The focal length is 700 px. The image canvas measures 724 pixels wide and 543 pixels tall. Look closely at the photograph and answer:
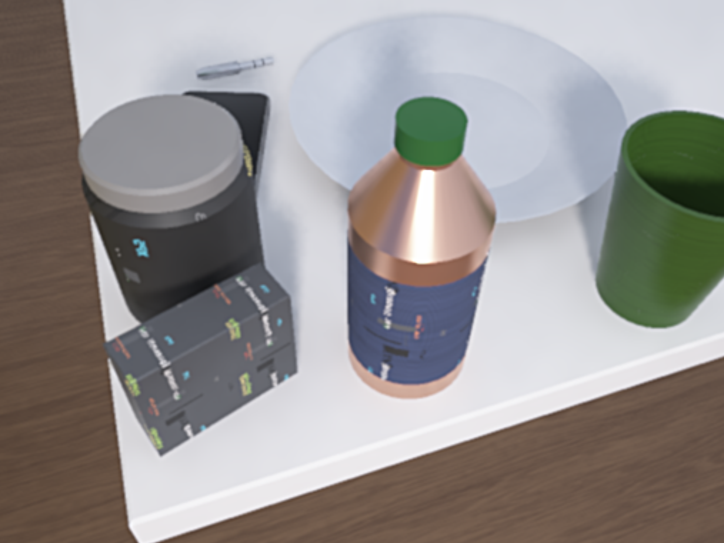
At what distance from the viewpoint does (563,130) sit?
53.4 cm

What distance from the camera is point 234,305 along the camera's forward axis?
1.118 feet

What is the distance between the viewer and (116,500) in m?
1.019

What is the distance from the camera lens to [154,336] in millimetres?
329

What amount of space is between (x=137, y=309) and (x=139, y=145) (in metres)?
0.098

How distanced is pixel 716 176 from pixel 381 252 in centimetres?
22.8

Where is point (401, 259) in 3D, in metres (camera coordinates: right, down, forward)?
(0.017, -0.005, 0.302)

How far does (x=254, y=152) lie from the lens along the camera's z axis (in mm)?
509

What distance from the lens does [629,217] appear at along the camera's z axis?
14.59 inches

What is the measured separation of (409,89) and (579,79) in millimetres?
137

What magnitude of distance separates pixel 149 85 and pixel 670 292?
1.388 ft

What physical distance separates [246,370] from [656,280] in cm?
22.8

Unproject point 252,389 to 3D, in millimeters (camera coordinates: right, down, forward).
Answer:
(-58, 62, 378)

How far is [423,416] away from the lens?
15.00 inches

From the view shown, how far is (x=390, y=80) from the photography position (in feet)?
1.892

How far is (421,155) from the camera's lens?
0.282 meters

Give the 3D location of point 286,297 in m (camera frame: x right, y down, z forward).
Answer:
(-0.037, 0.013, 0.345)
